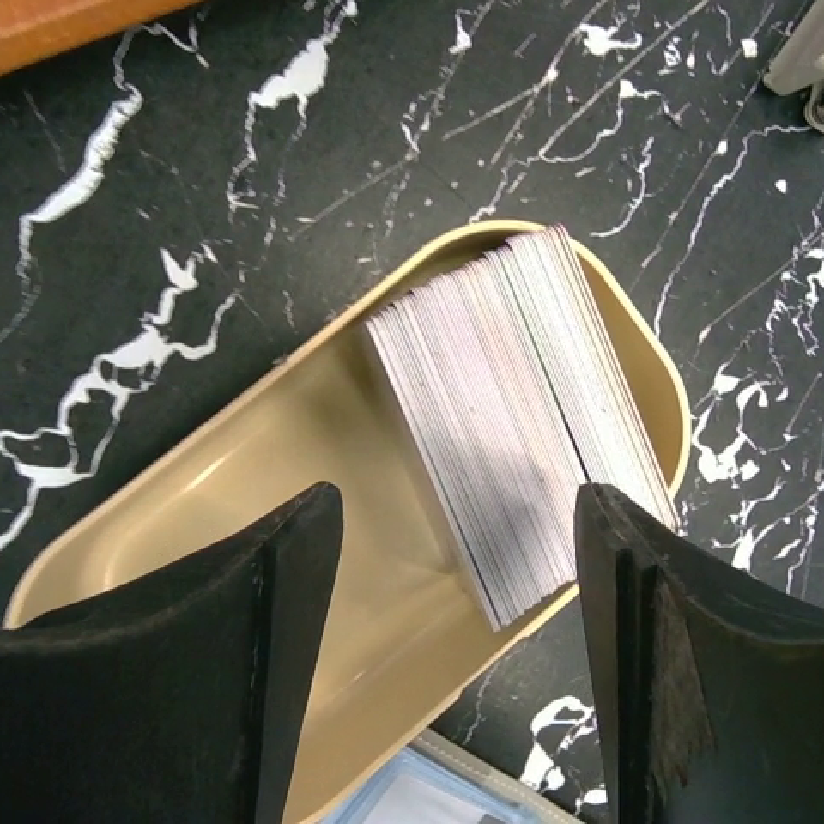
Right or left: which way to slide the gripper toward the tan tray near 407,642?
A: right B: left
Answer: B
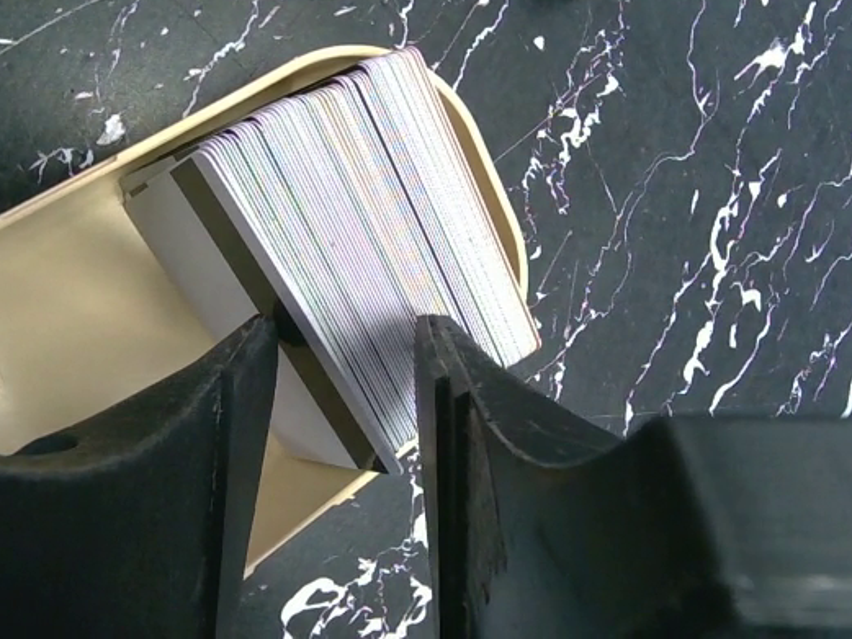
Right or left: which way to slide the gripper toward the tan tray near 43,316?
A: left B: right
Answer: A
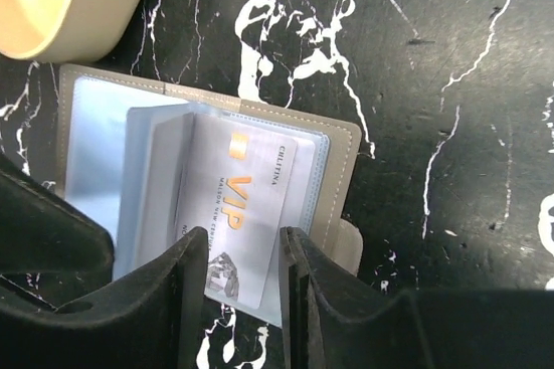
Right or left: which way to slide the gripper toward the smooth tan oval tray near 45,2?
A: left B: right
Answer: A
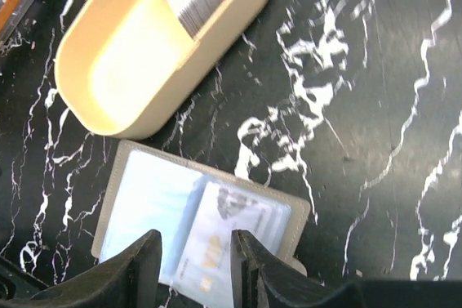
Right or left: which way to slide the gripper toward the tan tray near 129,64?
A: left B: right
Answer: A
